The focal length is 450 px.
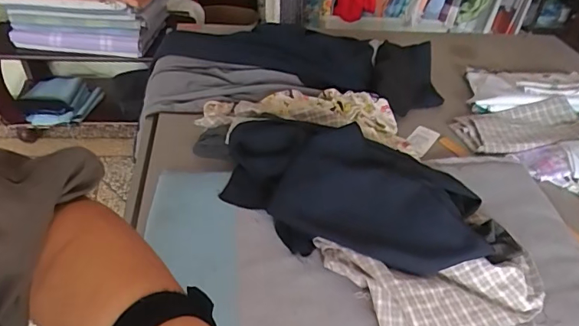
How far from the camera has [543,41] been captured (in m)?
1.50

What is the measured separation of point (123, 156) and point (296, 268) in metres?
1.67

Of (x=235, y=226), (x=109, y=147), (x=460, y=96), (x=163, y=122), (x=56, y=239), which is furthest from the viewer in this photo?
(x=109, y=147)

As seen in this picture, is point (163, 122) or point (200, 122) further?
point (163, 122)

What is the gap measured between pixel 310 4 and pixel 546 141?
1.93m

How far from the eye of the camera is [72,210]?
301 mm

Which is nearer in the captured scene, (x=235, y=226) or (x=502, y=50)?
(x=235, y=226)

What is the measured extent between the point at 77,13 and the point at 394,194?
167.0 cm

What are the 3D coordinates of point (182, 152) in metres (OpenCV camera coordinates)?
(-0.211, -0.020, 0.896)

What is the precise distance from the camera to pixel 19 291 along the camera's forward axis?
0.26 meters

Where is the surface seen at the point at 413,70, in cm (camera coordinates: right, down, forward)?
(29.8, -22.4, 109.6)

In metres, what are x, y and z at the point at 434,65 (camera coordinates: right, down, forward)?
(0.371, -0.250, 1.162)

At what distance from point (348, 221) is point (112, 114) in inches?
68.70

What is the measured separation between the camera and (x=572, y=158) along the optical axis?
2.989 feet

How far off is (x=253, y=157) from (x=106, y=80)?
196.4 cm

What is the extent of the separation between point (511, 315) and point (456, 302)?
80 mm

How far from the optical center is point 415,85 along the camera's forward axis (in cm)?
107.1

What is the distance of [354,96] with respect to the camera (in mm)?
1003

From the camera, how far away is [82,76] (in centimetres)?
241.3

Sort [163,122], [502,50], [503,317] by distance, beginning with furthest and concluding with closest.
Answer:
[502,50] → [163,122] → [503,317]

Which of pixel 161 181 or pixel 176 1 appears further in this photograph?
pixel 176 1

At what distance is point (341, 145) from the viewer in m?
0.71

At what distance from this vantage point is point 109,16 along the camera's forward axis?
180.2cm
